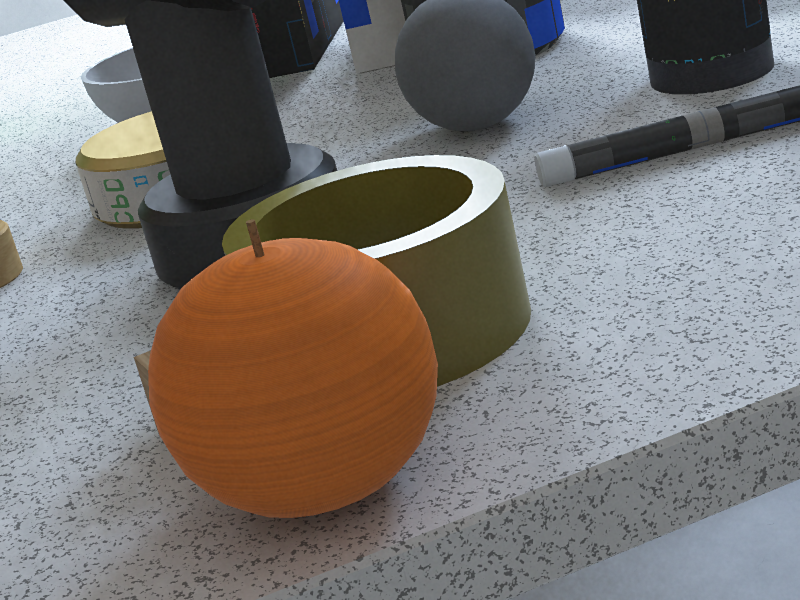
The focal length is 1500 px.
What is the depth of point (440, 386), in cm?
47.7
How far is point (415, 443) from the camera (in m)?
0.408
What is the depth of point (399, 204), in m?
0.541
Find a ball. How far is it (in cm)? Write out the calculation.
Pixel: (464, 62)
Edge pixels: (395, 65), (534, 65)
Apparent span = 534 - 395 = 139 px
Real span ≈ 6.5 cm
Distance = focal length × real span / apparent span = 1500 × 6.5 / 139 = 70.1 cm
